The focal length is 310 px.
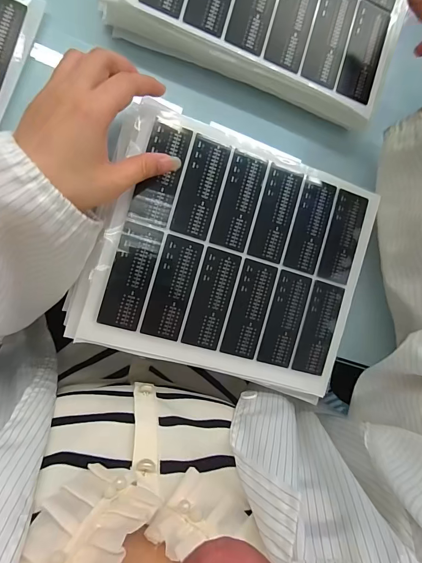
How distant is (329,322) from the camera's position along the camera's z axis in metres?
0.33

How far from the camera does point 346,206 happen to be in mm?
325

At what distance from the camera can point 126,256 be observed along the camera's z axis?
0.28m

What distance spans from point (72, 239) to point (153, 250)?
0.07 m

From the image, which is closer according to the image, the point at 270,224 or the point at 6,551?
the point at 6,551

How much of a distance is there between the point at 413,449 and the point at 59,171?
33.0 centimetres

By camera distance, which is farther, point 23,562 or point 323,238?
point 323,238

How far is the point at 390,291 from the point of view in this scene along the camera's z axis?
0.33 metres

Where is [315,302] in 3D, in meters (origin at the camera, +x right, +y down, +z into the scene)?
(0.105, 0.021, 0.323)

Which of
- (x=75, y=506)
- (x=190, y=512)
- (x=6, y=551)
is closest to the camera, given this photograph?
(x=6, y=551)

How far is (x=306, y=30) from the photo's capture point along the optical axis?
0.957 ft

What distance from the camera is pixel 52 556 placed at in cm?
16.5

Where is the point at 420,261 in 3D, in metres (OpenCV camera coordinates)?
(0.192, -0.018, 0.294)

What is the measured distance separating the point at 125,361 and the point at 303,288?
0.727ft

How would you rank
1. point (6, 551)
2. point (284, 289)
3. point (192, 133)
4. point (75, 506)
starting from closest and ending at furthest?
point (6, 551), point (75, 506), point (192, 133), point (284, 289)

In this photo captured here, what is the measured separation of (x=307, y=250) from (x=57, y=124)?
0.24 meters

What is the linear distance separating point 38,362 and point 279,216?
0.30 m

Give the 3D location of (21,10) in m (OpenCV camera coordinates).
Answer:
(-0.166, -0.238, 0.265)

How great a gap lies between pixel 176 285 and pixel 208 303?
3.5 centimetres

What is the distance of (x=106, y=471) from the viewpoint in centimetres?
21.7

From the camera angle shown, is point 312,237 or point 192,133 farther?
point 312,237

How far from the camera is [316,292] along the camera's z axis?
32.3 centimetres

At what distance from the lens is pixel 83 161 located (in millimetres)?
212
